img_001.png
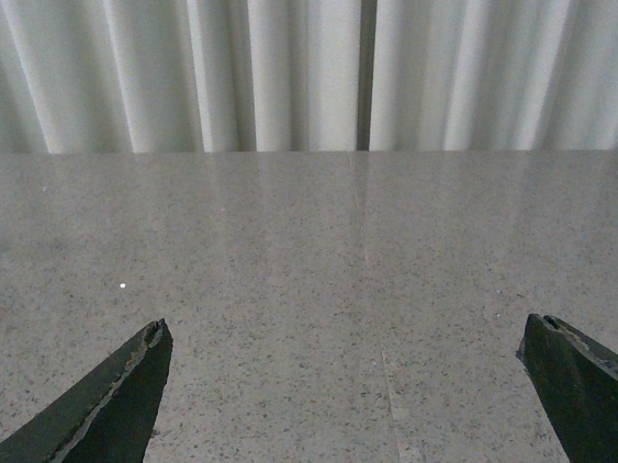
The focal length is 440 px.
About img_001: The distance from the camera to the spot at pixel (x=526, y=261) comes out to 41.8 cm.
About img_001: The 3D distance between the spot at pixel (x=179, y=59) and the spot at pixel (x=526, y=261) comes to 56.8 cm.
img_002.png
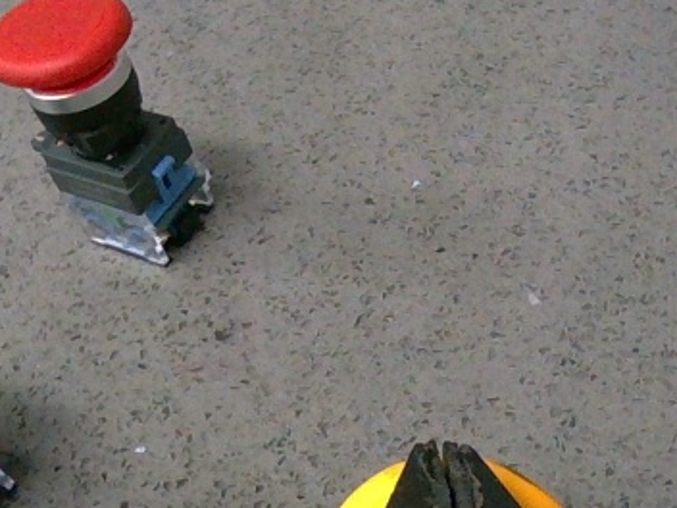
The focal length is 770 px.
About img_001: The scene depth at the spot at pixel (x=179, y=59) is 67.6 cm.
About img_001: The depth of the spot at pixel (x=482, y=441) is 25.6 cm.
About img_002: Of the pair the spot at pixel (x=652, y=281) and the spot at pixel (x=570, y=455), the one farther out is the spot at pixel (x=652, y=281).
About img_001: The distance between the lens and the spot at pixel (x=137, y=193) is 55.2 cm.
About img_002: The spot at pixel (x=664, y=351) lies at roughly 20.6 cm from the camera.
